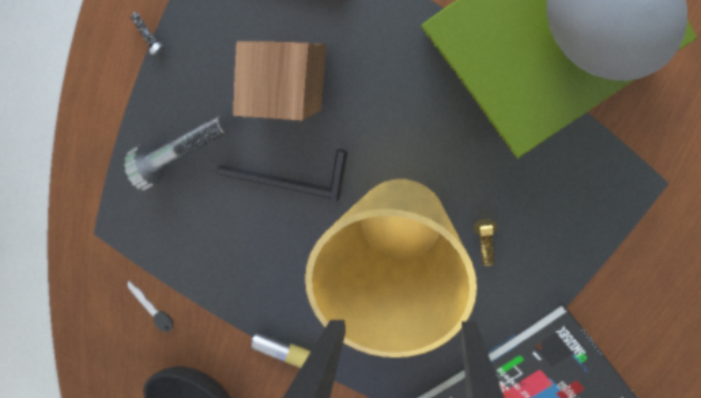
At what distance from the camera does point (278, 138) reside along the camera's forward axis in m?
0.264

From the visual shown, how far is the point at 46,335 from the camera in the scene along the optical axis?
5.270 ft

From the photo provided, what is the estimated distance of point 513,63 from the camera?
178 millimetres

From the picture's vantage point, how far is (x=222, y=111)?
0.264m

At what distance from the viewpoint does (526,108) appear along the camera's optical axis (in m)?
0.183

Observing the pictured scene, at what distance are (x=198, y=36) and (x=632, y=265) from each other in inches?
12.58

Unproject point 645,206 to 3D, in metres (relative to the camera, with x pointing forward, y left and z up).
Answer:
(0.234, -0.187, -0.002)

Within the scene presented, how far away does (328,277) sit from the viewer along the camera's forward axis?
0.217 meters

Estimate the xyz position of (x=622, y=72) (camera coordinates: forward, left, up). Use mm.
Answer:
(132, -96, 48)

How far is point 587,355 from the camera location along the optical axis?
26.4 cm

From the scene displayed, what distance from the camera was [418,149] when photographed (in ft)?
0.824
